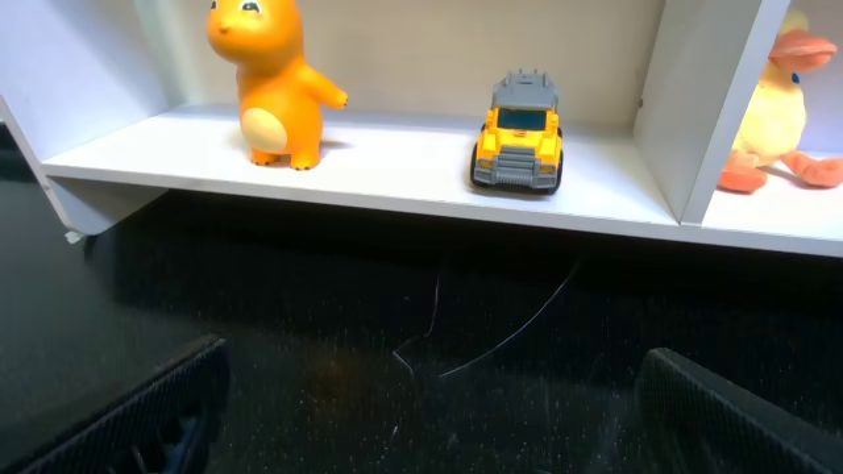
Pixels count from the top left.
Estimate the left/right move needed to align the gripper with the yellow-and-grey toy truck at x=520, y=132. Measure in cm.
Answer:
5.9 centimeters right, more or less.
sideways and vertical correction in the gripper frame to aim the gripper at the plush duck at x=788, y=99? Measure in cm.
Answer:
The gripper should go 24.9 centimeters right and 2.8 centimeters up.
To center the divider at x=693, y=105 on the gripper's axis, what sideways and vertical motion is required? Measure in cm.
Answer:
Aligning the claw with the divider at x=693, y=105 in the gripper's own frame takes 16.6 centimeters right and 2.9 centimeters up.
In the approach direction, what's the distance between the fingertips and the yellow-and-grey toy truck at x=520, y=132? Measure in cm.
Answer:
Something like 22.2 centimeters.
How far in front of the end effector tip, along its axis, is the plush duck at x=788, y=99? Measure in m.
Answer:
Around 0.257 meters to go.
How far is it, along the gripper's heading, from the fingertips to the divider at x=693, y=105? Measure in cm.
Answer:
Something like 22.2 centimeters.
